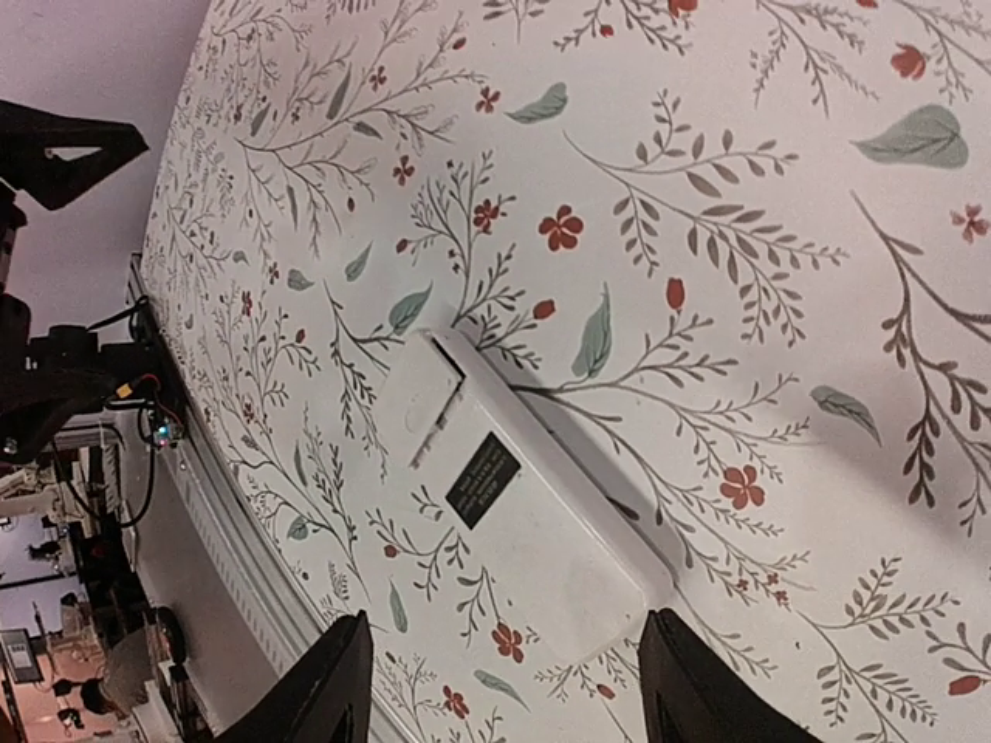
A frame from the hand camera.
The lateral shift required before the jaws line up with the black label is 0.4cm left.
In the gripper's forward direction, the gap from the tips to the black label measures 8.8cm.
